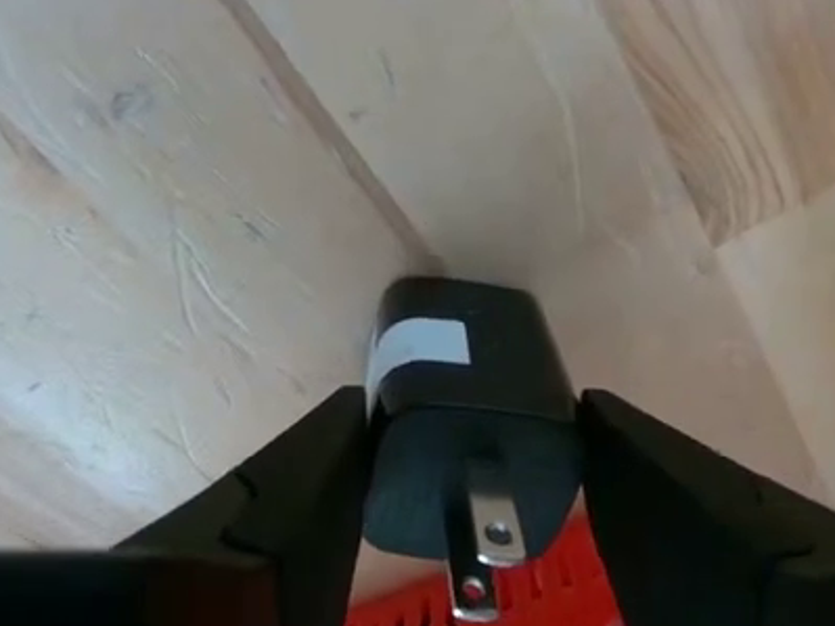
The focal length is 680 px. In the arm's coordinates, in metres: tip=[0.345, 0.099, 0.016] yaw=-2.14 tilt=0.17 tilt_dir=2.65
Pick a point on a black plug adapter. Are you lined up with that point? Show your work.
Black plug adapter: at (461, 392)
Spot straight below the gripper: (477, 416)
Offset right in the image ≈ -0.003 m
Offset up in the image ≈ 0.011 m
Image right, in the arm's axes = (cos(yaw), sin(yaw)) = (cos(-2.14), sin(-2.14)) = (-0.539, -0.842)
Image up, in the arm's axes = (-sin(yaw), cos(yaw)) = (0.842, -0.539)
Move = offset right * image right + offset up * image up = -0.003 * (-0.539, -0.842) + 0.011 * (0.842, -0.539) = (0.011, -0.003) m
New position = tip + move = (0.345, 0.099) + (0.011, -0.003) = (0.356, 0.096) m
Length of the move = sqrt(0.011^2 + (-0.003)^2) = 0.011 m
Lined up (within 0.02 m)? 0.011 < 0.02, so yes
